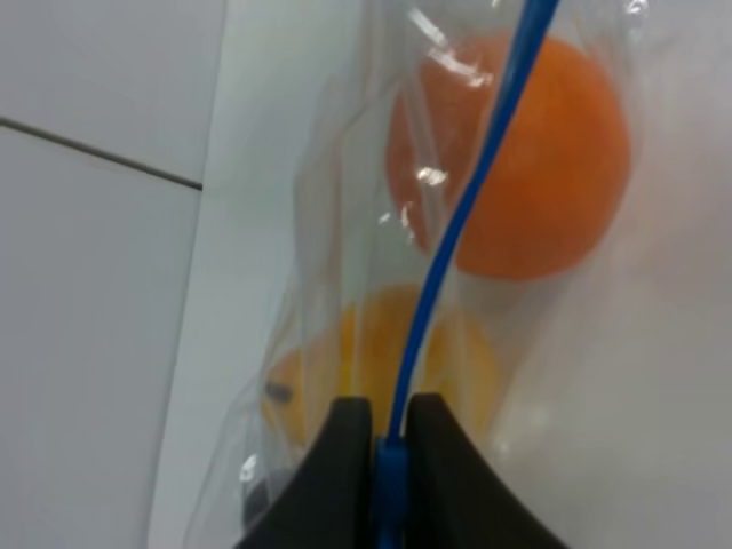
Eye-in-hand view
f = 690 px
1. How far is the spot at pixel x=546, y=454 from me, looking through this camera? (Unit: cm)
It's about 21 cm away.
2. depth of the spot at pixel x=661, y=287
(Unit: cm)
Somewhere near 20 cm.
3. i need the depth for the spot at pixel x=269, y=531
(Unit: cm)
Roughly 8 cm.
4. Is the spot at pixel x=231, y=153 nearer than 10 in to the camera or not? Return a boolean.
false
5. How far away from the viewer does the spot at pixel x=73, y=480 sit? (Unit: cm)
I'd say 39 cm.
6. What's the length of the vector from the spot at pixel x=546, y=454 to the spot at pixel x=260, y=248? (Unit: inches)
9 in or so.
